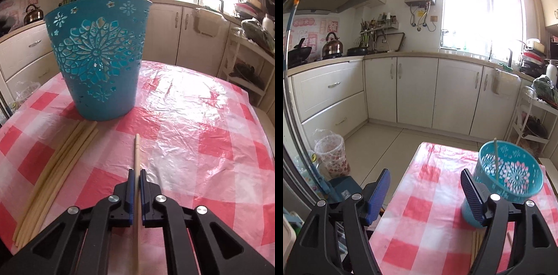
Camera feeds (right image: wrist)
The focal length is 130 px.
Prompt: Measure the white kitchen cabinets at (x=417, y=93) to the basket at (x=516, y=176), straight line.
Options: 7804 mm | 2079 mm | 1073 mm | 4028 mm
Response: 1073 mm

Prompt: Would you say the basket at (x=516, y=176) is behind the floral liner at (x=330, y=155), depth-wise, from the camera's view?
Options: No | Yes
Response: No

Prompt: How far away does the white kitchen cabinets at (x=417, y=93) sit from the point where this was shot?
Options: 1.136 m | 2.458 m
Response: 1.136 m

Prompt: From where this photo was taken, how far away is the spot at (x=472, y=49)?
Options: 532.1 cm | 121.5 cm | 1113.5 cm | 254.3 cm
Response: 121.5 cm

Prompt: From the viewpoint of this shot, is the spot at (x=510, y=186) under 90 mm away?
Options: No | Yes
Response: No

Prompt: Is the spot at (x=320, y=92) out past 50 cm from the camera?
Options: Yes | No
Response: Yes

